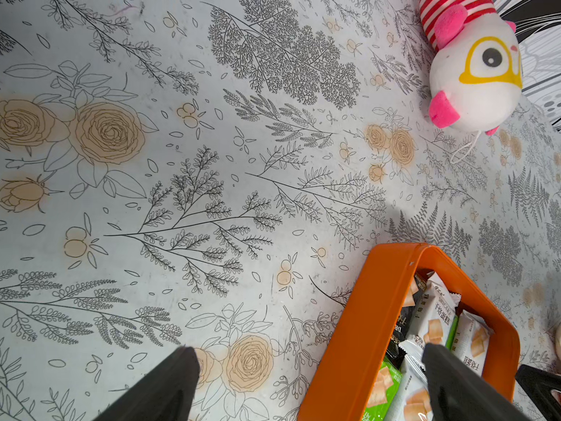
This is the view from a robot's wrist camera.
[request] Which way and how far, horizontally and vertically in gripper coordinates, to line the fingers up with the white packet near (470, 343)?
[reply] 17.5 centimetres right / 14.0 centimetres down
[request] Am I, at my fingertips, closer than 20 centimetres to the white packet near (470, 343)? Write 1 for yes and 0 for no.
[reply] 0
